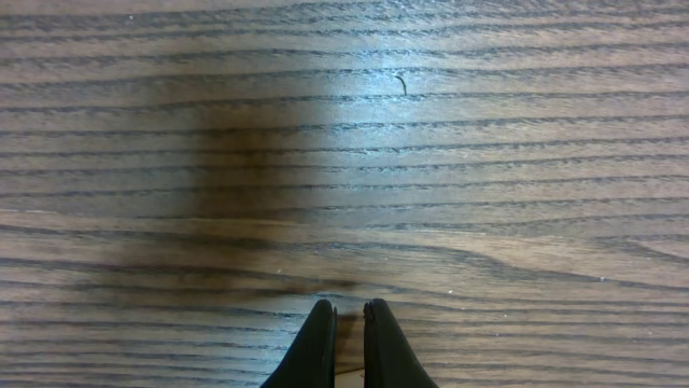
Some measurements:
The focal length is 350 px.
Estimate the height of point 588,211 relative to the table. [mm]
roughly 0 mm
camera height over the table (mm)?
roughly 102 mm
